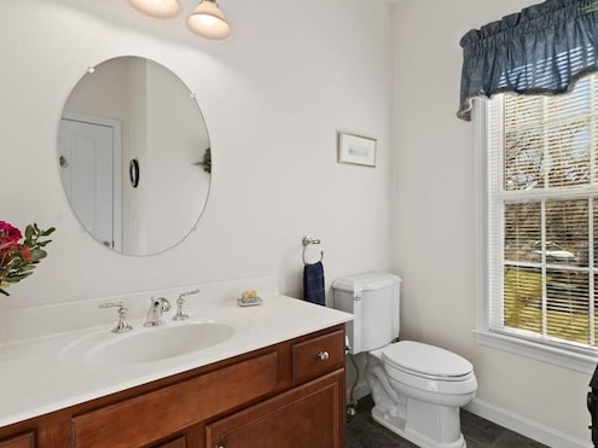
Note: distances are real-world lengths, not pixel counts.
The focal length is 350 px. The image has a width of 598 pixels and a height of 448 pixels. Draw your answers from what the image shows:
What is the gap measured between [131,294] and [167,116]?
79 centimetres

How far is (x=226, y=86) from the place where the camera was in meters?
1.76

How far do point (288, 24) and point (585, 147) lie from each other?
174cm

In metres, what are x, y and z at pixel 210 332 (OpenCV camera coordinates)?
(-0.36, 0.45, 1.45)

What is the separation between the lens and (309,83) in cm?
208

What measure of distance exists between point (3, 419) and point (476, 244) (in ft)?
7.19

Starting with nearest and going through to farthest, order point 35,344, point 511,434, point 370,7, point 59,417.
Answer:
point 59,417
point 35,344
point 511,434
point 370,7

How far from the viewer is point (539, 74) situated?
5.75 feet

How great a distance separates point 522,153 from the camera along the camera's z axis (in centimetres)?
193

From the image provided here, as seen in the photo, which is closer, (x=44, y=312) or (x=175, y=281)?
(x=44, y=312)

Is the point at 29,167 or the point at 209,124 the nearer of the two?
the point at 29,167

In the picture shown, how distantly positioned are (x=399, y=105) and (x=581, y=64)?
44.7 inches

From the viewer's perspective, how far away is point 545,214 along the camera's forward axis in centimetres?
183

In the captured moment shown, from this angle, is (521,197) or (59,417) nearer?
(59,417)

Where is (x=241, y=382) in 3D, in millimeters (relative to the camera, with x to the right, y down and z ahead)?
(-189, 527, 1164)

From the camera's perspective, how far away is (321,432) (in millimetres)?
1410

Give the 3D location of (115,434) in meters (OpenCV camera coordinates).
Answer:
(-0.47, 0.55, 0.93)

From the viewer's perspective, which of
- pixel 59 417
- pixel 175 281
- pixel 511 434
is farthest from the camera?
pixel 511 434

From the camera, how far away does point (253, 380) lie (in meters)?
1.19

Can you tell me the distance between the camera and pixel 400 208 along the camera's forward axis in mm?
2544

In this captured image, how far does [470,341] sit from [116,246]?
6.79ft

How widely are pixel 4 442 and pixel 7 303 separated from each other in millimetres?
627

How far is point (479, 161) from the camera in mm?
2064
